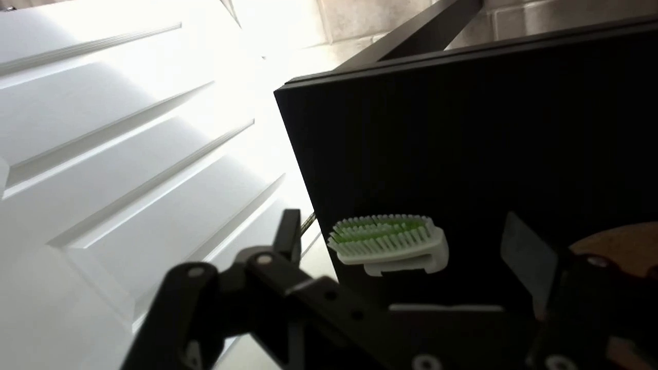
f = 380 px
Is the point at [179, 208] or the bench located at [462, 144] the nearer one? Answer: the bench located at [462, 144]
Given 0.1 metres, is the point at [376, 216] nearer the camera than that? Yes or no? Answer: no
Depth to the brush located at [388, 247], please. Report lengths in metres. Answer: 0.33 metres
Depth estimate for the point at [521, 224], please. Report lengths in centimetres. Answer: 15 centimetres
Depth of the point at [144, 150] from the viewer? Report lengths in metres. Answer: 0.79 metres
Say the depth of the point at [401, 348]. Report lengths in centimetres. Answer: 7 centimetres
